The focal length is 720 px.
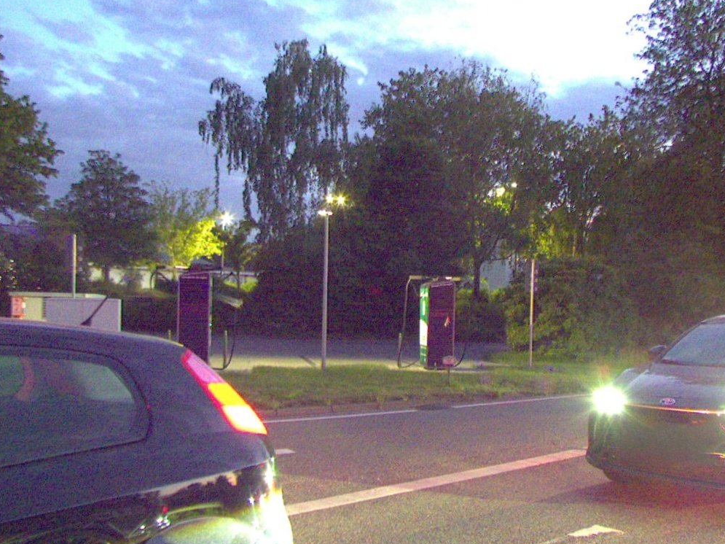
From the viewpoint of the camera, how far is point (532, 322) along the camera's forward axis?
23.9 meters

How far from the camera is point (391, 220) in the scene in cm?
3705

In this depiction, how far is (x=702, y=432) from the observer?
5.61 metres

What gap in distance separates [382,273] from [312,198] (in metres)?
5.05

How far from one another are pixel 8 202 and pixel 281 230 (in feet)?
49.9

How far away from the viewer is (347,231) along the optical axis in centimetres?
3644

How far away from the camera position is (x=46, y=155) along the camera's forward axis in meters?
22.8

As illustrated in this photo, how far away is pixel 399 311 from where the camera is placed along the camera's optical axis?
36.9 m

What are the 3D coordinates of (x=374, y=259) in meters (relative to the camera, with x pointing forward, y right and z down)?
(36.47, 0.56, -0.59)

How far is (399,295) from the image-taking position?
36.4 m

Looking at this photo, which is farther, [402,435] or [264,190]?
[264,190]

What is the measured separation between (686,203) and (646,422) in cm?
3035

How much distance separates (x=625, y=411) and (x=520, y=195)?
3949 centimetres

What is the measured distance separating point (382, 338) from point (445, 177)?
27.5 ft

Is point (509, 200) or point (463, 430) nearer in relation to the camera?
point (463, 430)

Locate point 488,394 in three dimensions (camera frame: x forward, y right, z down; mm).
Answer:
(13620, 2374, 2219)

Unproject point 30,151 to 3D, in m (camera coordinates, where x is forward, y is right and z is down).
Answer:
(22.90, -10.56, -3.67)

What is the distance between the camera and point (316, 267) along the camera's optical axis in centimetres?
3578

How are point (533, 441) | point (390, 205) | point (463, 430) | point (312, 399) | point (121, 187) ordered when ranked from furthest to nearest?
1. point (121, 187)
2. point (390, 205)
3. point (312, 399)
4. point (463, 430)
5. point (533, 441)

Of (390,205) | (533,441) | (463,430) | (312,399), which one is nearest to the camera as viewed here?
(533,441)

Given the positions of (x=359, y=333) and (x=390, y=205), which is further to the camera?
(x=390, y=205)

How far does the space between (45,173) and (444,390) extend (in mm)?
15938

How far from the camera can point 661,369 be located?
6.64 meters
